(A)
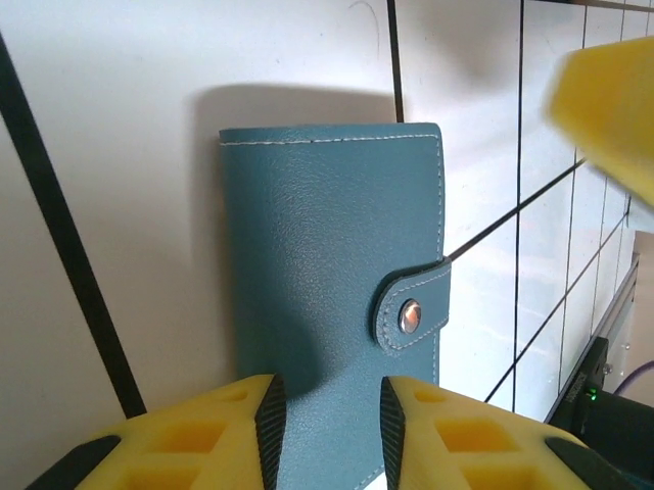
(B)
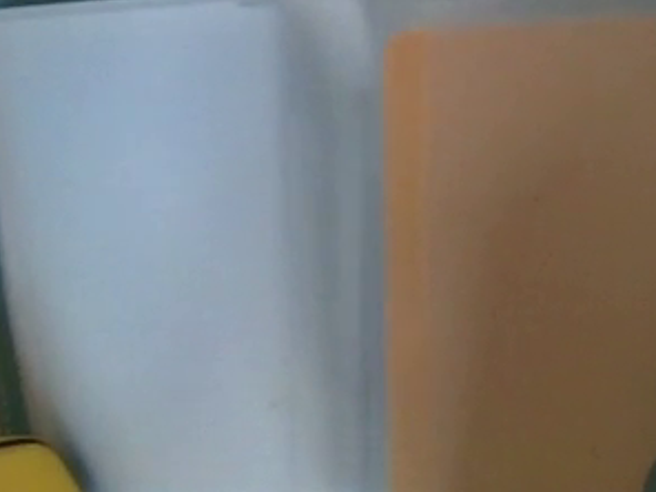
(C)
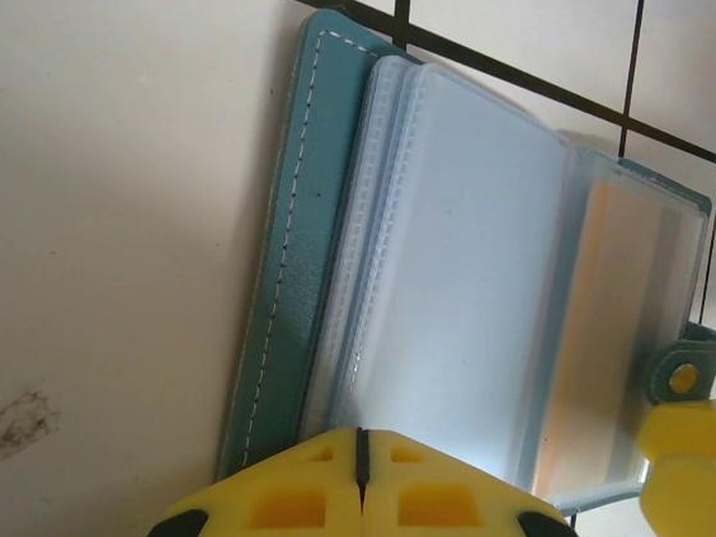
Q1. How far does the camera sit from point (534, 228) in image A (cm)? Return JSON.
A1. {"estimate_cm": 23.7}

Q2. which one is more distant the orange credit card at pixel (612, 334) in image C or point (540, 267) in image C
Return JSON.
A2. {"estimate": "orange credit card at pixel (612, 334) in image C"}

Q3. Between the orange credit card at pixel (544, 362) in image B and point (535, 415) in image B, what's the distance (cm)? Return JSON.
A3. {"estimate_cm": 0.6}

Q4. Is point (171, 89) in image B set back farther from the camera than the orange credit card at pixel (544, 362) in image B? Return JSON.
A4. {"estimate": true}

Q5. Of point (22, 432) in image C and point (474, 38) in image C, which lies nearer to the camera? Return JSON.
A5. {"estimate": "point (22, 432) in image C"}

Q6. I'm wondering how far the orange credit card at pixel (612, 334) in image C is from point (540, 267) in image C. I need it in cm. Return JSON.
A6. {"estimate_cm": 4.0}

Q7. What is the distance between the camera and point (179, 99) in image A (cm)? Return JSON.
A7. {"estimate_cm": 7.9}

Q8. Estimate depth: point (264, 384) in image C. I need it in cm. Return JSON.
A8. {"estimate_cm": 8.6}

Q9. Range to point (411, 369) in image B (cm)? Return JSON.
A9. {"estimate_cm": 10.4}

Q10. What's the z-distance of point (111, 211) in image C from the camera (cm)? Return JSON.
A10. {"estimate_cm": 7.1}

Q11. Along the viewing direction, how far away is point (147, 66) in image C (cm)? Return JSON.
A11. {"estimate_cm": 7.1}

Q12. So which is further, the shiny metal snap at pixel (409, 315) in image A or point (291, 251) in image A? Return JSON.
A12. {"estimate": "shiny metal snap at pixel (409, 315) in image A"}

